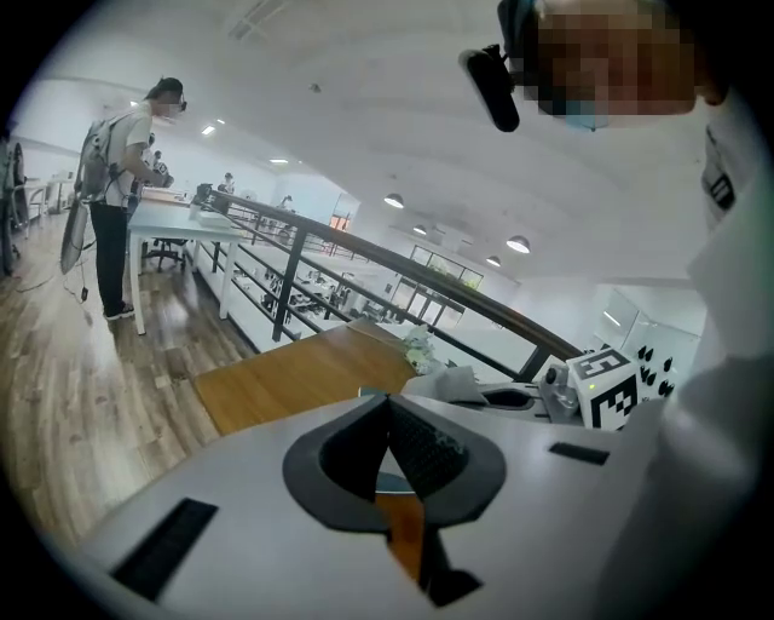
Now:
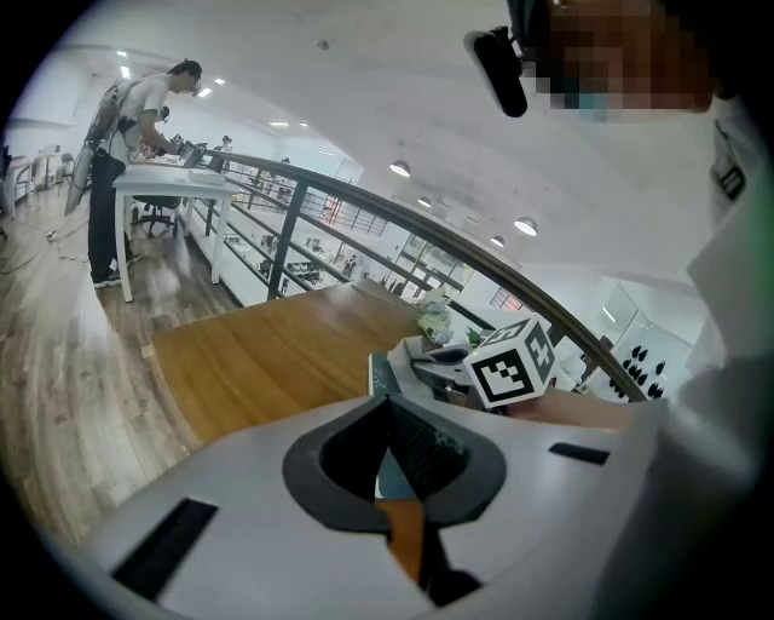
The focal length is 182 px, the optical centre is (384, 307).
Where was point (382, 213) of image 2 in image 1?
[373, 258]
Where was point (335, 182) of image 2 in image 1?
[330, 229]
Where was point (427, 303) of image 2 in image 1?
[411, 339]
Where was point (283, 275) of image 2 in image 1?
[287, 312]
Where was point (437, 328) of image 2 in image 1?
[419, 361]
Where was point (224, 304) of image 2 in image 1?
[232, 339]
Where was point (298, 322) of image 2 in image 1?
[303, 364]
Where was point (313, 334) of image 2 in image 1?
[316, 373]
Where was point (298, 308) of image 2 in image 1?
[303, 350]
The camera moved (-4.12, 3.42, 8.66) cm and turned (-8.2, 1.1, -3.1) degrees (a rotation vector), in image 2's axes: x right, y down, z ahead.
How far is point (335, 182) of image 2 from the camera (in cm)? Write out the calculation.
Same point in image 1: (330, 229)
Lens distortion: too large to triangulate
Estimated depth ≈ 74.3 cm
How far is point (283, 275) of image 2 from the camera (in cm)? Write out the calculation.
Same point in image 1: (287, 312)
Lens distortion: too large to triangulate
Estimated depth ≈ 106.8 cm
